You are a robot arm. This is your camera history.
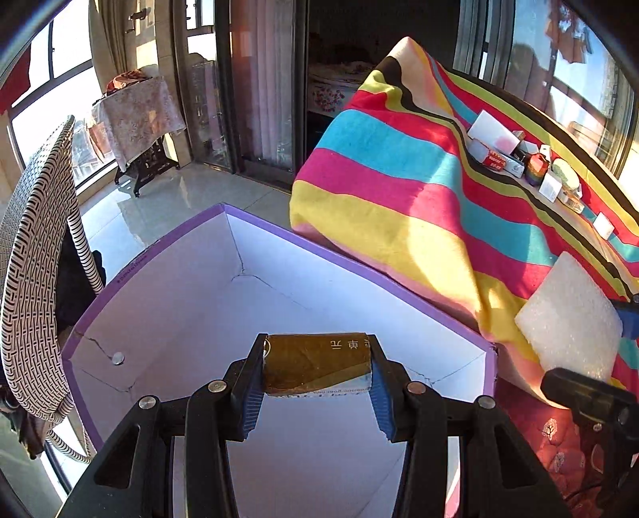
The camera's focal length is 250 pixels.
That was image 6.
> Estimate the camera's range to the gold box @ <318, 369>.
Around 9.8 cm.
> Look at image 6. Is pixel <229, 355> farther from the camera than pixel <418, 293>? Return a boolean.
True
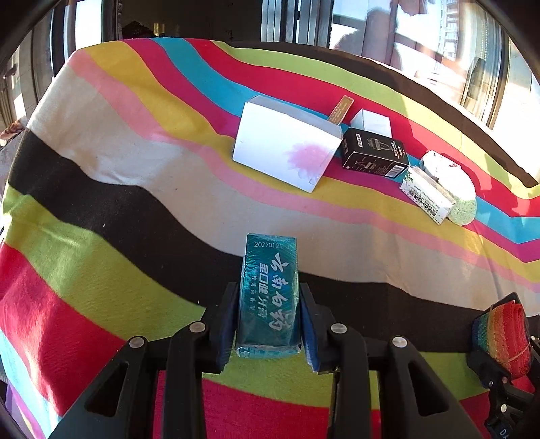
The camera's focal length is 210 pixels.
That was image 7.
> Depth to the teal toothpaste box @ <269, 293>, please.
Around 10.1 cm.
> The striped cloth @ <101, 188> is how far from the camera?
Around 11.6 cm.
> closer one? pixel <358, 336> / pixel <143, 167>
Pixel <358, 336>.
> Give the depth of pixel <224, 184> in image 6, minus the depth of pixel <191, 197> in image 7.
117.3 cm.
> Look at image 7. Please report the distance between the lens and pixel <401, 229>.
Around 17.5 cm.
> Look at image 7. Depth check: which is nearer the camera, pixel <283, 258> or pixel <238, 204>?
Pixel <283, 258>.
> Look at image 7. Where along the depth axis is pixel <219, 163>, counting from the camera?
Around 18.2 cm.
